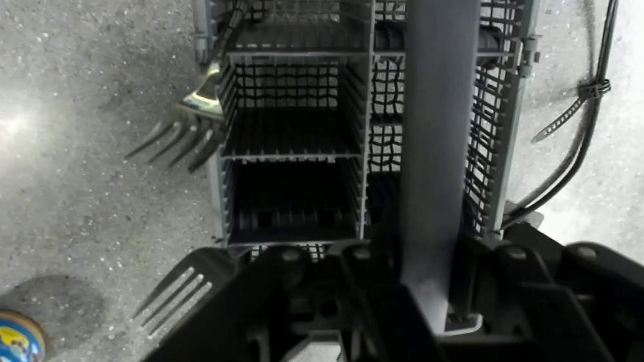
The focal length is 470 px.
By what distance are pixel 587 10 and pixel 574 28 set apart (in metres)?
0.017

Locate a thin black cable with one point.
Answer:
(609, 25)

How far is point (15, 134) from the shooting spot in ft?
1.107

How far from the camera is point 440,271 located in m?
0.151

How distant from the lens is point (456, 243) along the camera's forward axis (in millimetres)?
150

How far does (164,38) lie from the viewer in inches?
13.27

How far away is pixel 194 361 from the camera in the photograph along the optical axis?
8.7 centimetres

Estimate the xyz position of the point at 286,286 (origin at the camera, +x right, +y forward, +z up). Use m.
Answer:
(-0.008, 0.111, -0.025)

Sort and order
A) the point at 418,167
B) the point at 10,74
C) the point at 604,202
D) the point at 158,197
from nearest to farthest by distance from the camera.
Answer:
the point at 418,167
the point at 10,74
the point at 158,197
the point at 604,202

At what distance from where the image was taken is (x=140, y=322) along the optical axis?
0.425 metres

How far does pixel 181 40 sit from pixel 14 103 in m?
0.124

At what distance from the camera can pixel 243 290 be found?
10.7 centimetres

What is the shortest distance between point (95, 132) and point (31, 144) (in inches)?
1.77

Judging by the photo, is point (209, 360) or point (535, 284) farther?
point (535, 284)

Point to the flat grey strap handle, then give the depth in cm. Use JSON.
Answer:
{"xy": [443, 109], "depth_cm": 13.7}

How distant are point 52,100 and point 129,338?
0.224 metres

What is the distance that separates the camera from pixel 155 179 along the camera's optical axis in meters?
0.375

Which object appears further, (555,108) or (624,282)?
(555,108)

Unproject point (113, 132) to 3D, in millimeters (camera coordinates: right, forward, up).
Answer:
(-157, 353, 37)
